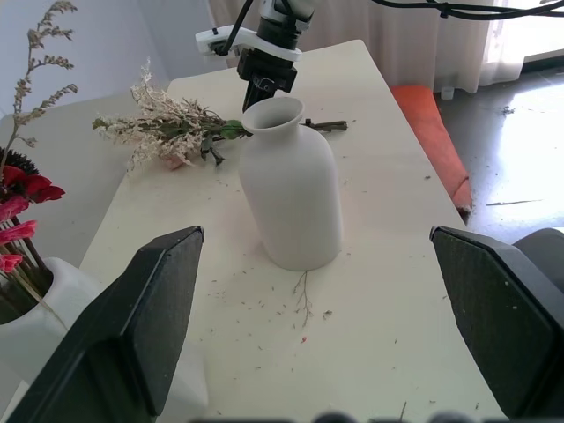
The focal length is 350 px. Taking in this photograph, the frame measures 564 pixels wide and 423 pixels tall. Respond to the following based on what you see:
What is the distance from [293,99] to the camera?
0.820ft

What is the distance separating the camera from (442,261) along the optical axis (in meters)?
0.095

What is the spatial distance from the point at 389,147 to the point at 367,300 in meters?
0.210

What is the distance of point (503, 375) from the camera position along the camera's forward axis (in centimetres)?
7.1

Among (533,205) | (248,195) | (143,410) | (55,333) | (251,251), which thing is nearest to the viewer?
(143,410)

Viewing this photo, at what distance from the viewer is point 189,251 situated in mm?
90

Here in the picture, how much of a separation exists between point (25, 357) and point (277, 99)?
0.210m

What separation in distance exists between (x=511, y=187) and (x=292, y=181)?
147.2 centimetres

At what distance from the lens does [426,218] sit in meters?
0.322

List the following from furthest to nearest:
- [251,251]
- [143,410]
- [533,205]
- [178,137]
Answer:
[533,205] > [178,137] > [251,251] > [143,410]

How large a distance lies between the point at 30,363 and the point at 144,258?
12.5 centimetres

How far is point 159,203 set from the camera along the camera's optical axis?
0.429m

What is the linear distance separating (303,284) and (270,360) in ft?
0.228

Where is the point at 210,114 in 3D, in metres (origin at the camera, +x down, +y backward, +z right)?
(-0.168, -0.581, -0.121)

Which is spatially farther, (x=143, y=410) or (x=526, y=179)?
(x=526, y=179)

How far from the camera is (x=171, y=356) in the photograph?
7.6 cm

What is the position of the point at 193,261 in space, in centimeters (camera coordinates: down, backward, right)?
(1.3, -9.3, -2.4)

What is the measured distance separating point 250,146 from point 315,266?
11.9cm

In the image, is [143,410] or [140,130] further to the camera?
[140,130]

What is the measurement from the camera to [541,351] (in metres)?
0.061

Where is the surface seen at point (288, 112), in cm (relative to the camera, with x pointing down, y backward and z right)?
(-7.4, -25.4, 0.4)

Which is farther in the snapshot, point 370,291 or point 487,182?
point 487,182

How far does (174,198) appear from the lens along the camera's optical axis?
430mm
